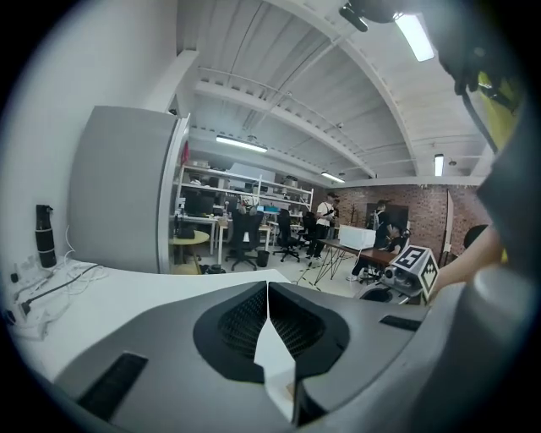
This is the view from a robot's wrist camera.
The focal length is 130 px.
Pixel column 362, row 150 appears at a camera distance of 261.1 centimeters.
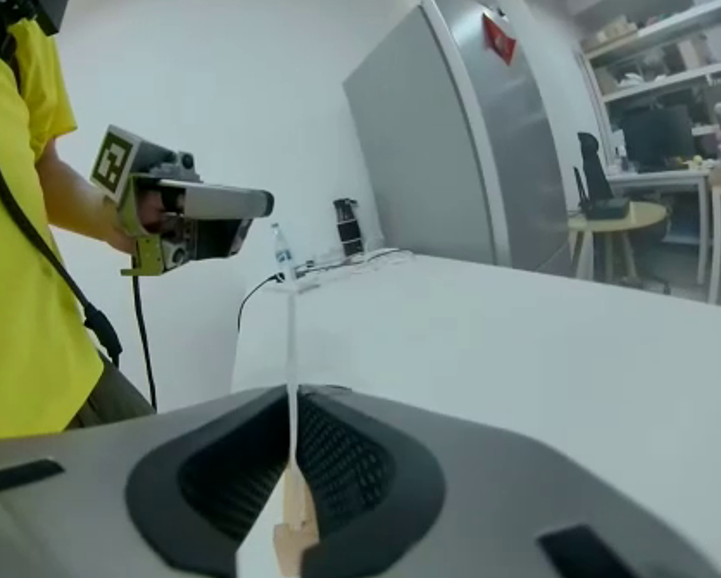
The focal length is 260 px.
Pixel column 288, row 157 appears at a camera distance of 97.5 centimeters.
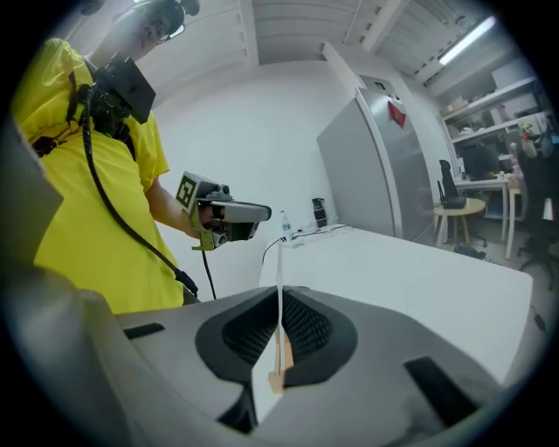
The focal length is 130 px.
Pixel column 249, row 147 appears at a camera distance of 104.9 centimeters.
